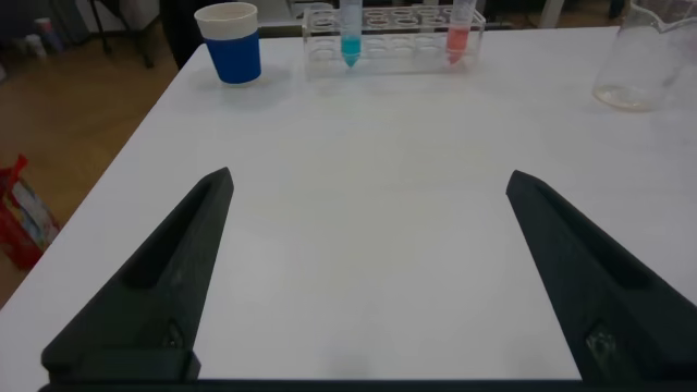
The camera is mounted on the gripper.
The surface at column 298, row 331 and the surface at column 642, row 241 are 27.8 cm apart.
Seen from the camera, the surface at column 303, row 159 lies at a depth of 36.4 cm.
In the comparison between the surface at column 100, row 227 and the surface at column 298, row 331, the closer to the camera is the surface at column 298, row 331.
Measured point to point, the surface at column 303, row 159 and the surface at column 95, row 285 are 20.6 cm apart.
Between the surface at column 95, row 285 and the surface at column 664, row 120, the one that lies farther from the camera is the surface at column 664, row 120.
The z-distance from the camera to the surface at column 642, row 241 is 27.9 cm.
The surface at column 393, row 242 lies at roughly 28.5 cm from the camera.
